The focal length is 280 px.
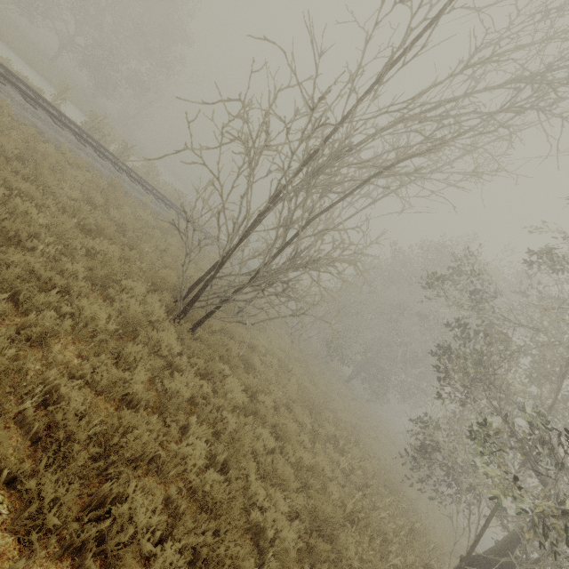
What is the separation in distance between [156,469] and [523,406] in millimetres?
7120

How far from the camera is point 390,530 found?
25.3ft

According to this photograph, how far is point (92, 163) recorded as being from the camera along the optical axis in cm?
1178

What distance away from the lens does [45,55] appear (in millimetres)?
26703

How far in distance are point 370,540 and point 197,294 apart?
7133 mm

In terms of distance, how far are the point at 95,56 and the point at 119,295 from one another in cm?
3129

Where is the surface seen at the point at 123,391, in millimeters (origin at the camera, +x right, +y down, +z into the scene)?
(-2435, 1617, 4293)

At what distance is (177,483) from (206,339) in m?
4.36

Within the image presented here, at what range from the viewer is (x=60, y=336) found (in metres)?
4.50

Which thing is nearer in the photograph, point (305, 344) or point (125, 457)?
point (125, 457)

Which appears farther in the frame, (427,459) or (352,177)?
(427,459)

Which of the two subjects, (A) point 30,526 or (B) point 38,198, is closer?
(A) point 30,526

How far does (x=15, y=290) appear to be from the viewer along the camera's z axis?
4.18 meters

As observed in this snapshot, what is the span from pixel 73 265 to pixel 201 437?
3.96m

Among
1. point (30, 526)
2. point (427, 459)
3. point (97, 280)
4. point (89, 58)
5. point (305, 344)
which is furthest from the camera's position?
point (89, 58)

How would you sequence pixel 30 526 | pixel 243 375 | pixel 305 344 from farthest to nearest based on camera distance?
pixel 305 344
pixel 243 375
pixel 30 526

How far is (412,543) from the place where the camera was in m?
8.44

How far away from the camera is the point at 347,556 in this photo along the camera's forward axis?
17.4 ft

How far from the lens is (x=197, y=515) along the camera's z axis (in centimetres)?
359

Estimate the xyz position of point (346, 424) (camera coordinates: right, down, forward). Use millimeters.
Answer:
(2672, 6056, 12305)

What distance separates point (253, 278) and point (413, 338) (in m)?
23.5

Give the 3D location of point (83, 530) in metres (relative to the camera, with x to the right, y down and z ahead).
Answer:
(-1.92, 2.34, 2.71)

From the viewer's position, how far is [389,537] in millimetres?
7551
